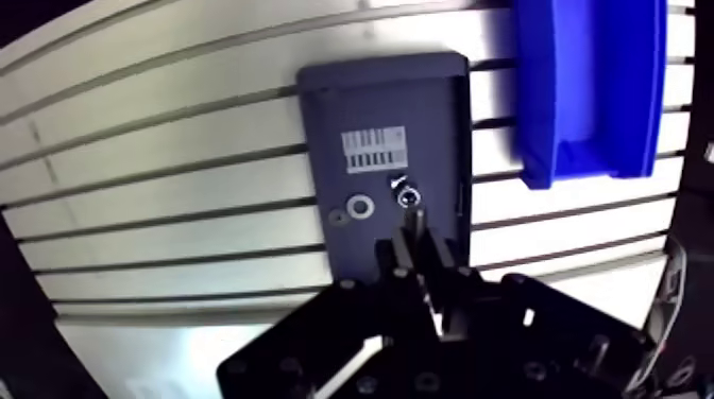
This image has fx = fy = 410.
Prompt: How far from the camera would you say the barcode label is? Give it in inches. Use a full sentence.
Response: Looking through the camera, the barcode label is about 12.9 inches away.

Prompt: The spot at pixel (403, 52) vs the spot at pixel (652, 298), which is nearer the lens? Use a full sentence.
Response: Of the spot at pixel (403, 52) and the spot at pixel (652, 298), nearest the camera position is the spot at pixel (403, 52).

